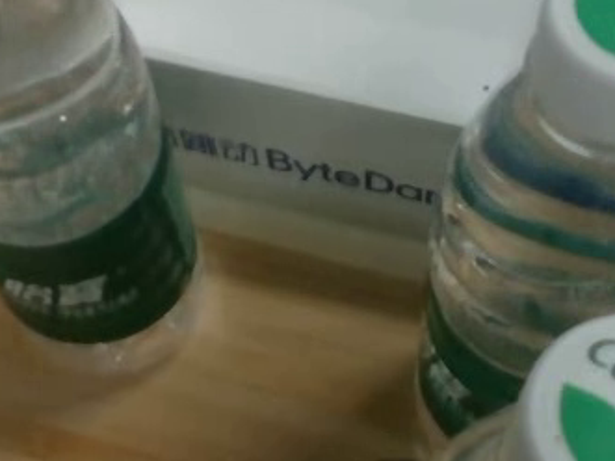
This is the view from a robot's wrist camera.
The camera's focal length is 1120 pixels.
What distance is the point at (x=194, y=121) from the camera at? 34.7 cm
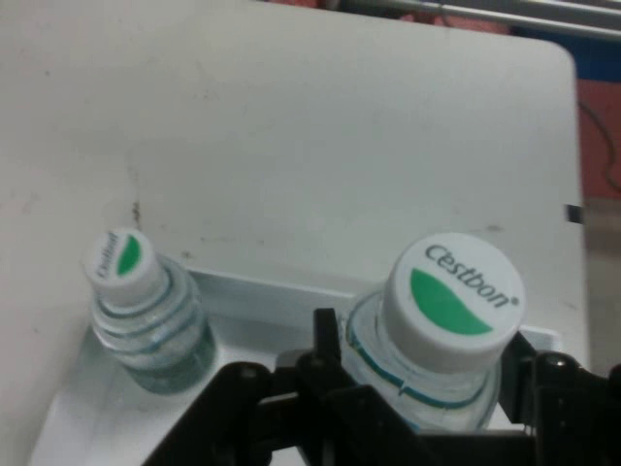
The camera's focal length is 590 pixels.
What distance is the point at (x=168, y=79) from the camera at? 57.2 cm
